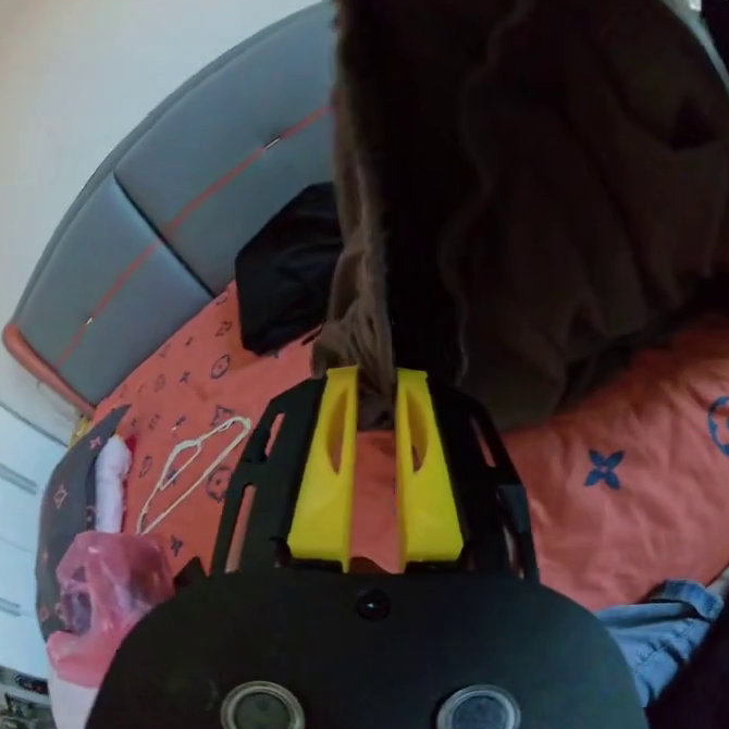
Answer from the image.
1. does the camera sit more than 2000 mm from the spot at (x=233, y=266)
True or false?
false
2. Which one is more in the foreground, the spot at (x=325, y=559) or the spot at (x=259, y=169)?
the spot at (x=325, y=559)
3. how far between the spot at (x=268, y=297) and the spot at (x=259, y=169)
497 mm
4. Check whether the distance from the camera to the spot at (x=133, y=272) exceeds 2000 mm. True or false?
false
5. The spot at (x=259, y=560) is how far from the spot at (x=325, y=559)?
15 mm
